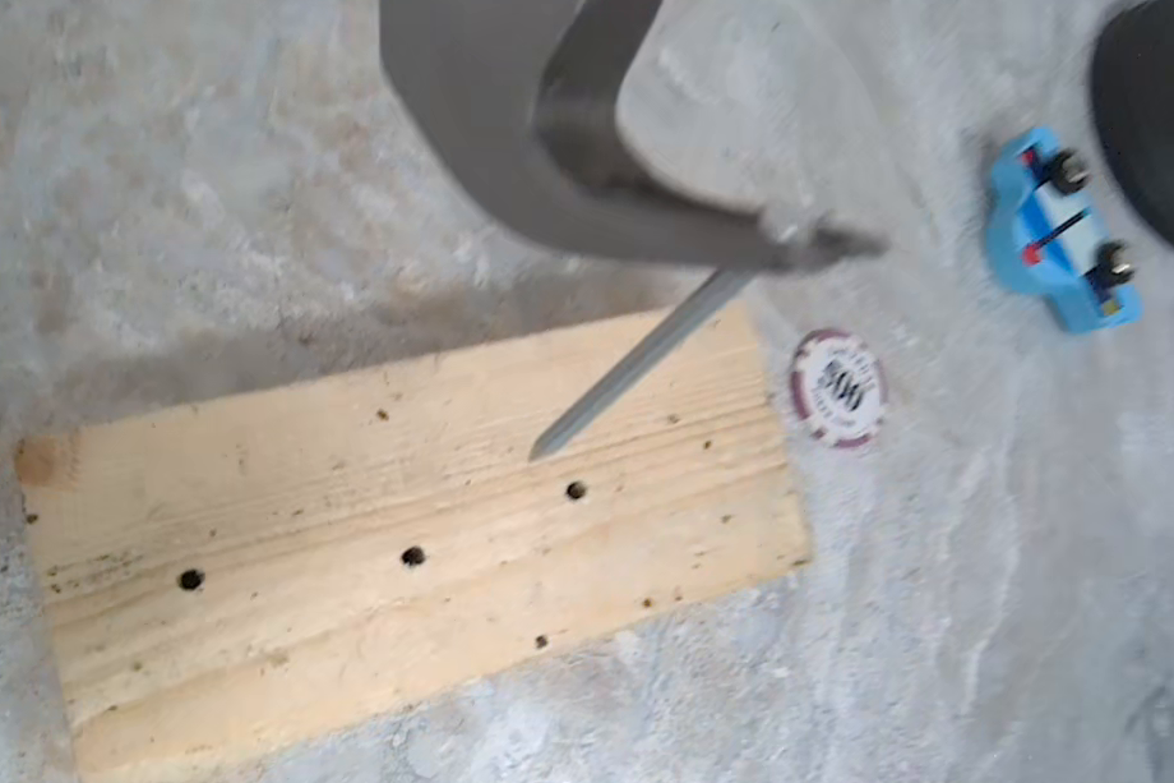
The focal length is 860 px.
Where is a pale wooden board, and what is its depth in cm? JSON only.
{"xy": [286, 489], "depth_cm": 19.9}
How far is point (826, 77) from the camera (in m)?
0.32
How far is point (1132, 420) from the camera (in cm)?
34.8
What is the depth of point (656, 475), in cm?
23.2
